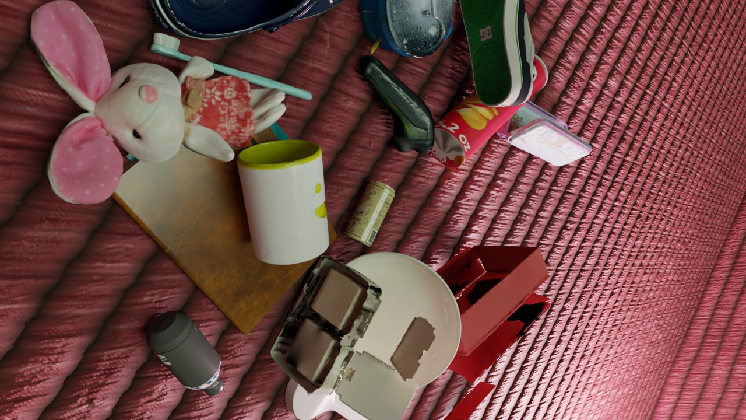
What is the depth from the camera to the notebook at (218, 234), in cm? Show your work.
Edge pixels: (138, 161), (275, 304)
Actual span parallel to the image plane ≈ 20.9 cm
Span in pixels = √((275 - 138)² + (304 - 161)²) = 198 px
Focal length ≈ 530 px
Depth = focal length · actual span / span in pixels = 530 · 20.9 / 198 = 55.9 cm
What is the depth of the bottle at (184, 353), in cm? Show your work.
Edge pixels: (155, 316), (220, 391)
Actual span parallel to the image plane ≈ 10.1 cm
Span in pixels = √((220 - 155)² + (391 - 316)²) = 99 px
Depth = focal length · actual span / span in pixels = 530 · 10.1 / 99 = 54.1 cm
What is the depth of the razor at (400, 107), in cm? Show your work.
Edge pixels: (373, 55), (419, 152)
Actual span parallel to the image plane ≈ 13.5 cm
Span in pixels = √((419 - 373)² + (152 - 55)²) = 107 px
Depth = focal length · actual span / span in pixels = 530 · 13.5 / 107 = 66.9 cm
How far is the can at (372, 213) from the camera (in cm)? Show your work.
Edge pixels: (385, 183), (357, 241)
Actual span parallel to the image plane ≈ 8.3 cm
Span in pixels = √((385 - 357)² + (241 - 183)²) = 64 px
Depth = focal length · actual span / span in pixels = 530 · 8.3 / 64 = 68.7 cm
